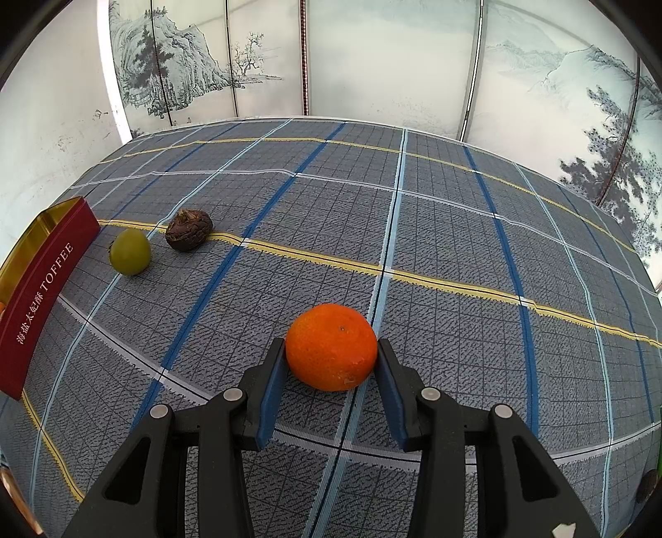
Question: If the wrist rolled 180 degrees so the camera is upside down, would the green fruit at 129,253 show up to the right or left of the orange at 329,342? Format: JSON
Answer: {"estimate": "right"}

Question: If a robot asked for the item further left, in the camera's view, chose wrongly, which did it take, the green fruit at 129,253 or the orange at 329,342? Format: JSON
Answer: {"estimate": "the orange"}

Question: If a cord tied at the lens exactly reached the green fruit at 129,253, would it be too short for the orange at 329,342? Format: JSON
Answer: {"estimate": "no"}

